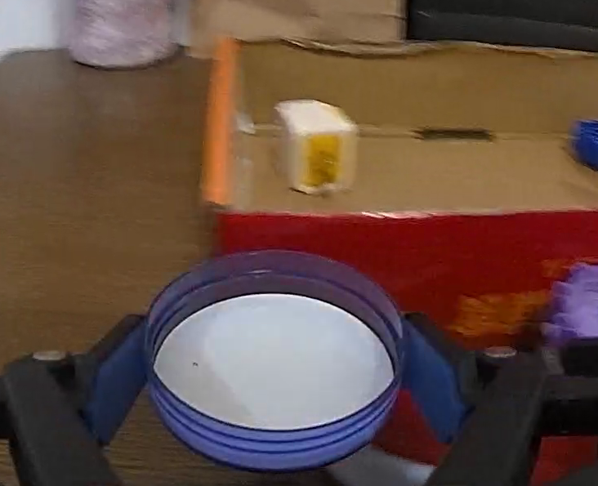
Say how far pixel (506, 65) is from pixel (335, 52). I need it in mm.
approx 126 millimetres
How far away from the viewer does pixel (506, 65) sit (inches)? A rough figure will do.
16 inches, roughly.
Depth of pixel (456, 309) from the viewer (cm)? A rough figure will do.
Maybe 22 centimetres.
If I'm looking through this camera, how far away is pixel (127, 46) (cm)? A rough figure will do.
Around 55 centimetres.
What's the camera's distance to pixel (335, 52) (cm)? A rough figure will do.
I'd estimate 39 centimetres.
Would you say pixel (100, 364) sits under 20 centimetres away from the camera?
yes
